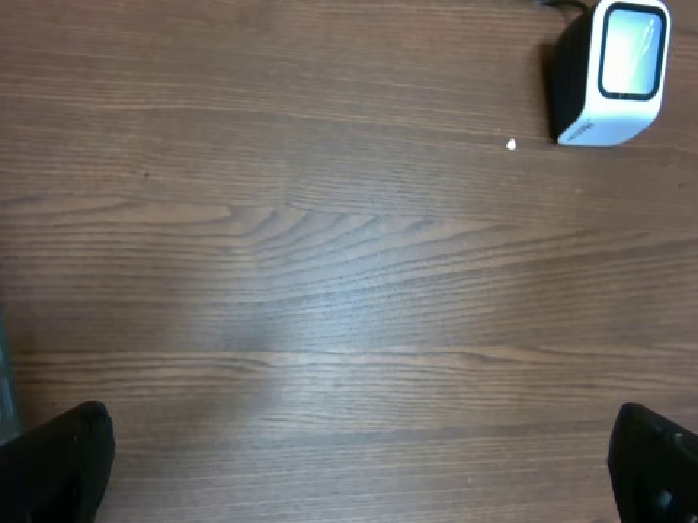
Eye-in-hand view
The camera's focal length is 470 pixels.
> the camera and the spot at (666, 116) more than 88cm apart?
A: No
B: Yes
A
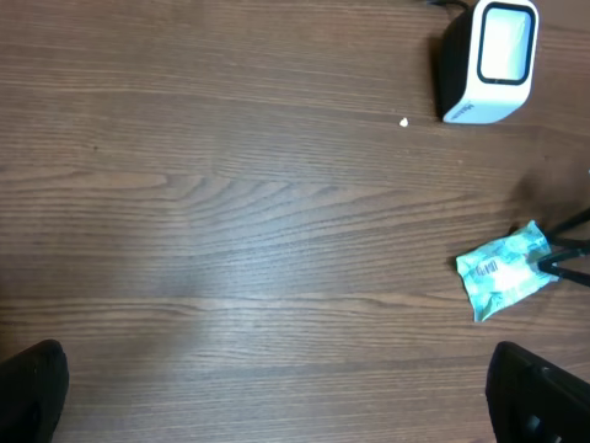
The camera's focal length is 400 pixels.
> the camera and the spot at (505, 164) more than 40cm apart?
A: Yes
B: No
A
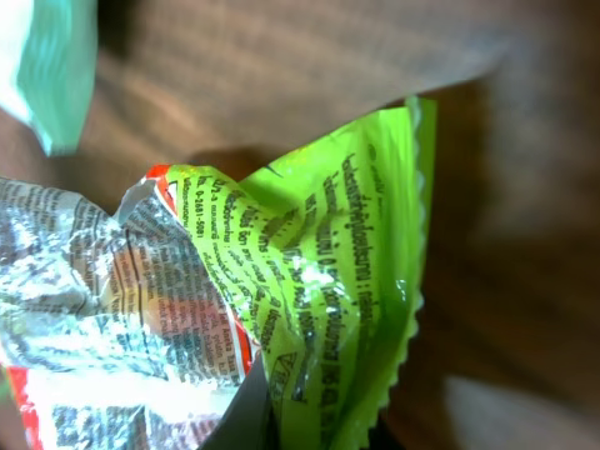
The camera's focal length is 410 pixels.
> the camera and the spot at (374, 303) more than 5cm apart?
A: Yes
B: No
A
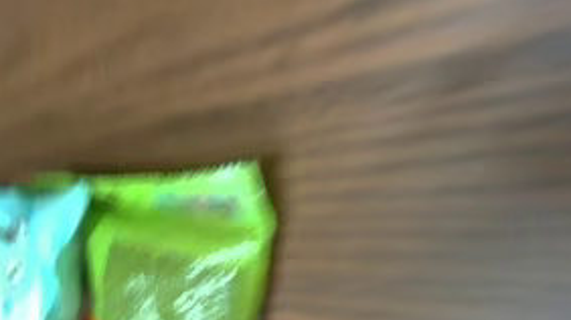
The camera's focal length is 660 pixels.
> the camera and the spot at (219, 67) more than 54cm apart?
A: Yes
B: No
B
